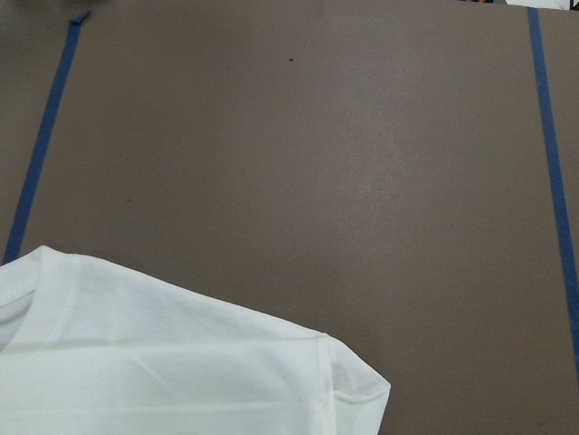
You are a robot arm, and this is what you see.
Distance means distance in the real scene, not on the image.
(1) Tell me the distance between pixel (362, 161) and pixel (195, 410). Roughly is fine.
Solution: ~21 centimetres.
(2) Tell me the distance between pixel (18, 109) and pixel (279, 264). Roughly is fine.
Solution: ~24 centimetres.
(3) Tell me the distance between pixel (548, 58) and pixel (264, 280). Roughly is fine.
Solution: ~31 centimetres.
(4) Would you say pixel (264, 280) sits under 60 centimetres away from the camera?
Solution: Yes.
